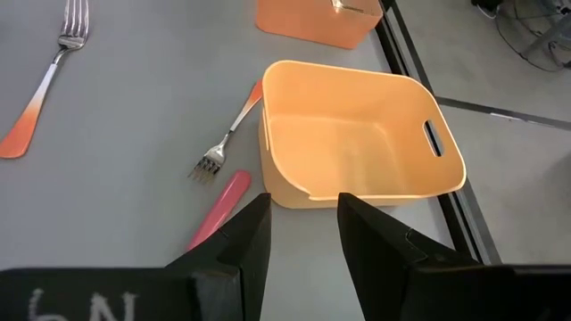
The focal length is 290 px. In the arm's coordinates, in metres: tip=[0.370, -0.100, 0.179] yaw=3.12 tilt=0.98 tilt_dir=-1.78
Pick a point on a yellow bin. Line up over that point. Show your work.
Yellow bin: at (345, 143)
Spot straight below the gripper: (243, 293)
Offset right in the picture: about 0.112 m
Offset up in the picture: about 0.178 m
Picture right, in the arm's axes = (cos(yaw), sin(yaw)) = (cos(3.12), sin(3.12)) = (-1.000, 0.022)
Picture up, in the arm's axes = (-sin(yaw), cos(yaw)) = (-0.022, -1.000)
Move = offset right * picture right + offset up * picture up = 0.112 * (-1.000, 0.022) + 0.178 * (-0.022, -1.000) = (-0.116, -0.176) m
Target = tip + move = (0.370, -0.100) + (-0.116, -0.176) = (0.254, -0.276) m
Length of the move = sqrt((-0.116)^2 + (-0.176)^2) = 0.211 m
Lined up already (within 0.02 m)? 0.211 >= 0.02, so no
